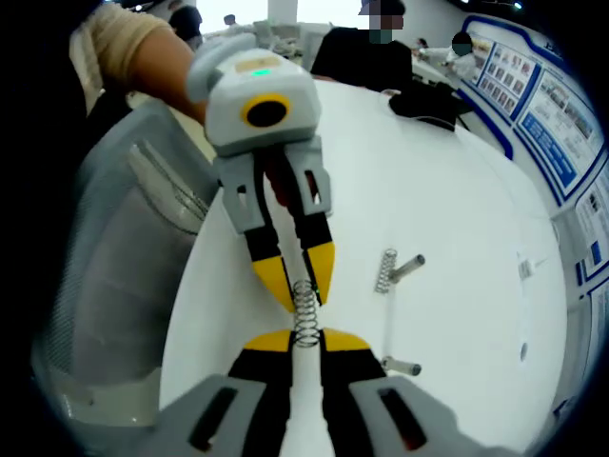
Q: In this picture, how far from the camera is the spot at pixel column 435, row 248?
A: Judging by eye, the spot at pixel column 435, row 248 is 9.4 in from the camera.
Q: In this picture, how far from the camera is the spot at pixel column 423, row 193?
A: Judging by eye, the spot at pixel column 423, row 193 is 11.2 in from the camera.
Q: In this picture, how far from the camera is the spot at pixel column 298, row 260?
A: Judging by eye, the spot at pixel column 298, row 260 is 8.6 in from the camera.
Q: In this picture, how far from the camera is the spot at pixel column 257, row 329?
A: Judging by eye, the spot at pixel column 257, row 329 is 7.1 in from the camera.
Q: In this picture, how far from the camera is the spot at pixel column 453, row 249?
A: Judging by eye, the spot at pixel column 453, row 249 is 9.5 in from the camera.
